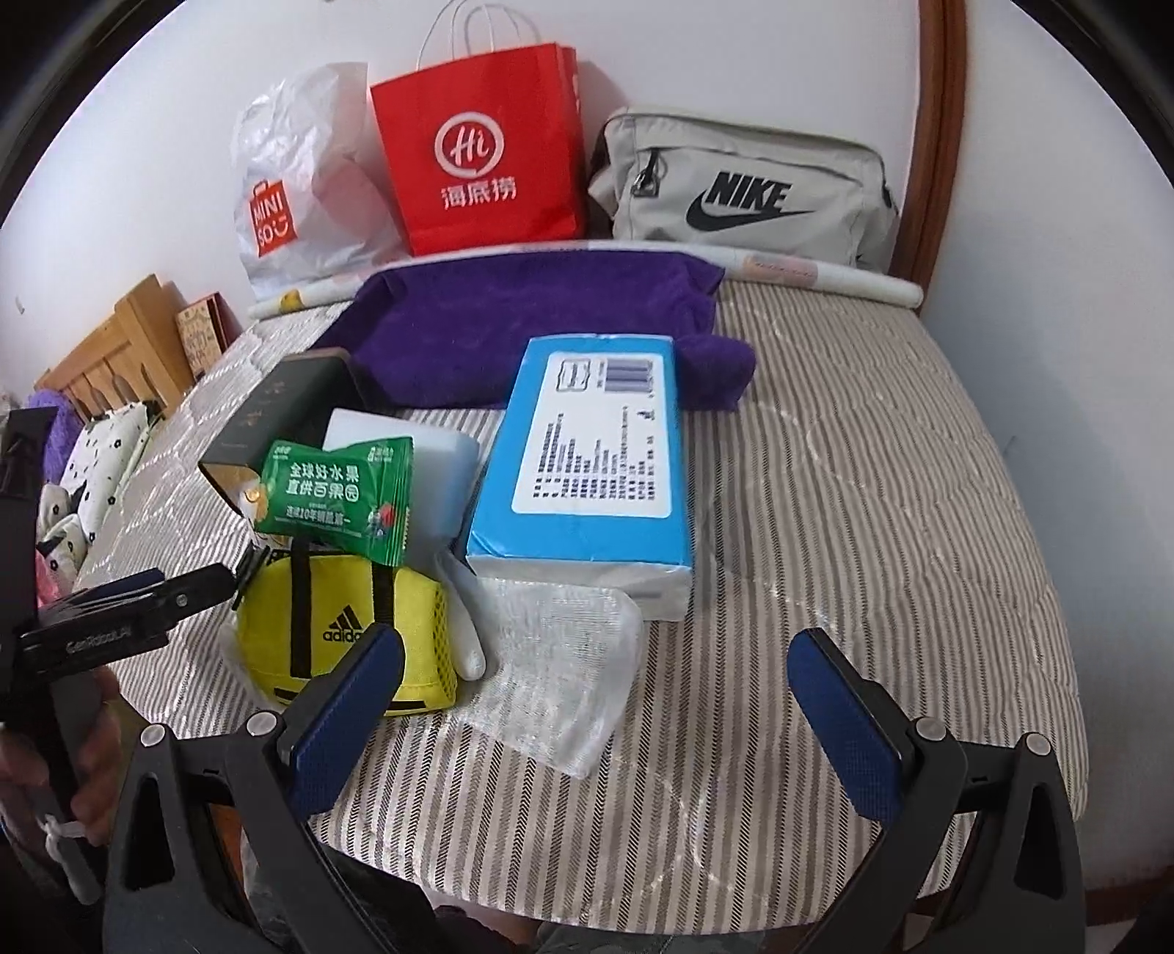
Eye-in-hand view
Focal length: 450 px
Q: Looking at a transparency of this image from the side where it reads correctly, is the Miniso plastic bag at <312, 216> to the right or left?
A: Left
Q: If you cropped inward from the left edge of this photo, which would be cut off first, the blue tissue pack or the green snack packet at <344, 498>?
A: The green snack packet
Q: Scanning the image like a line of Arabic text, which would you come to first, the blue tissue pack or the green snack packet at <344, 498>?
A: The blue tissue pack
